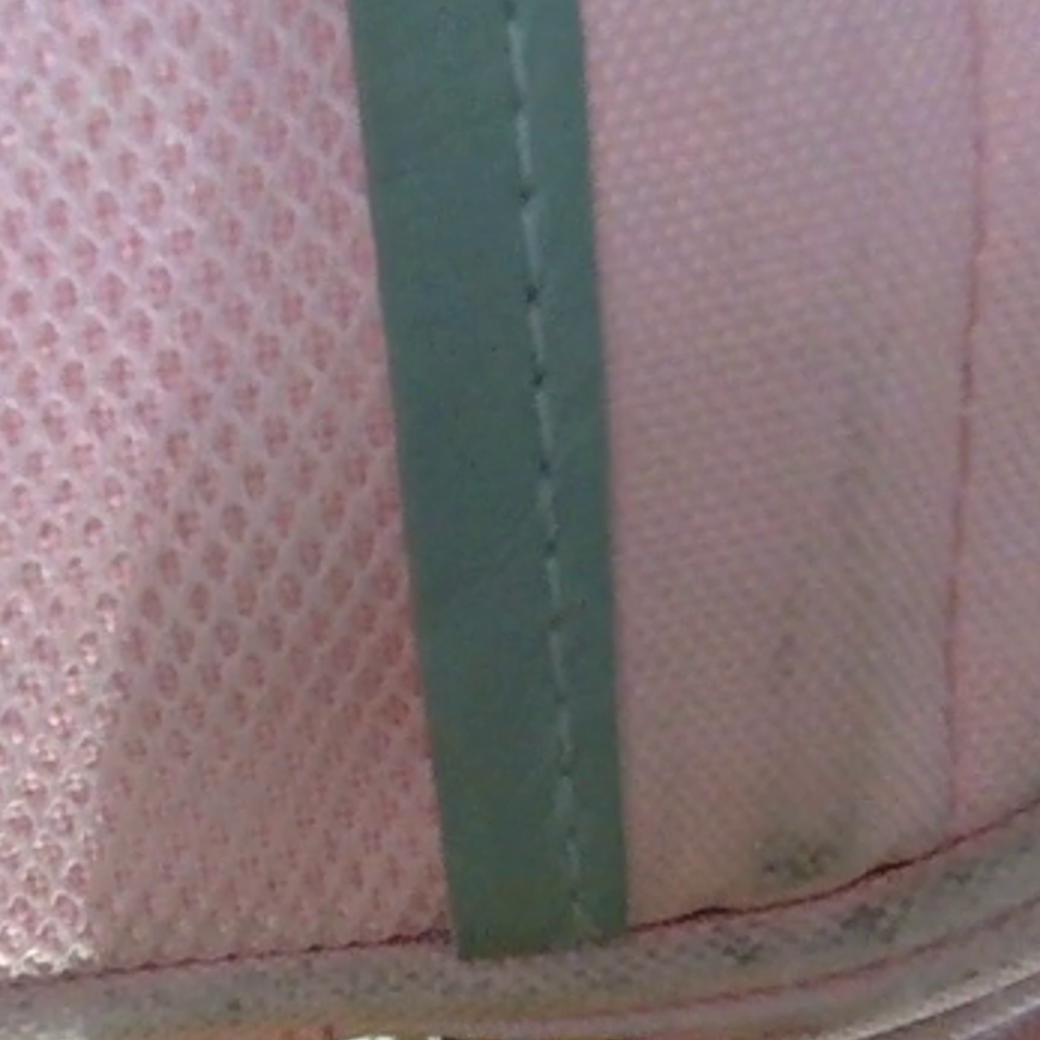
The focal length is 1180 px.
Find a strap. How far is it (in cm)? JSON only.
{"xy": [466, 37], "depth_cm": 5.6}
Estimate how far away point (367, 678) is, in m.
0.07
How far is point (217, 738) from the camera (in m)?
0.07
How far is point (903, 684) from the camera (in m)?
0.07
